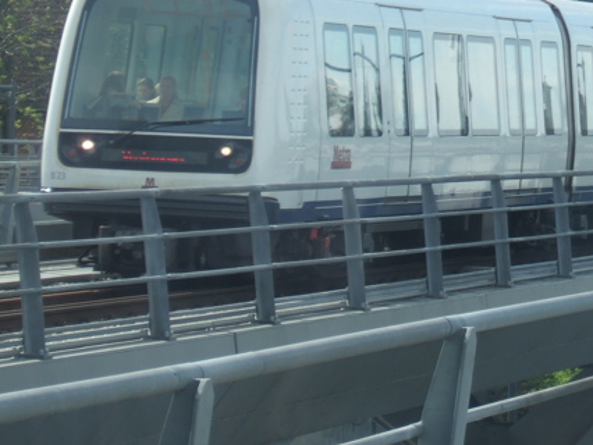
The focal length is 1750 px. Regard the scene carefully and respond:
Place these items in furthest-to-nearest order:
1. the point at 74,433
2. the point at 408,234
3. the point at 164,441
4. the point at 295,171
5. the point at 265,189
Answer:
the point at 408,234 > the point at 295,171 > the point at 265,189 > the point at 74,433 > the point at 164,441

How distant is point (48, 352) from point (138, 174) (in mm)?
5225

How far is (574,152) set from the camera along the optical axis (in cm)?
2045

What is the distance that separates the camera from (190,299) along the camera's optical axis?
14928 mm

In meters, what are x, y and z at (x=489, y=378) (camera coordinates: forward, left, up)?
(14.24, -1.57, -1.27)

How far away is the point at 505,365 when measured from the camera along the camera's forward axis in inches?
567

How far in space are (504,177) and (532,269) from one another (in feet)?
7.60

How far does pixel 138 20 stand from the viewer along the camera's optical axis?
638 inches

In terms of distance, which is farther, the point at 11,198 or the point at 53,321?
the point at 53,321

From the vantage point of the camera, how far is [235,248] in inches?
634

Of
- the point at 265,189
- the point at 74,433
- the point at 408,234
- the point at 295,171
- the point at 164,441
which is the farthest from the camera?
the point at 408,234

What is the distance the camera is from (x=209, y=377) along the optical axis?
344 cm

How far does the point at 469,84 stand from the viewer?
59.9 feet

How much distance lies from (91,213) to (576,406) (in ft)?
15.9

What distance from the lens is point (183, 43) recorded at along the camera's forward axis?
52.5ft

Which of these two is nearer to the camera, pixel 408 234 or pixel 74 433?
pixel 74 433

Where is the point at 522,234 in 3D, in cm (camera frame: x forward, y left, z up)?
(2102, -273, -14)

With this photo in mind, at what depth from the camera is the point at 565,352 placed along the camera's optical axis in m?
15.6

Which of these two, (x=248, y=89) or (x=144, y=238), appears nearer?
(x=144, y=238)

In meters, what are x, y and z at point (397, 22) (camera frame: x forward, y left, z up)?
(17.01, -0.99, 1.96)

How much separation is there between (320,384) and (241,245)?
4344mm

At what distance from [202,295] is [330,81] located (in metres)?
2.41

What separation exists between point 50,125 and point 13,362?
638cm
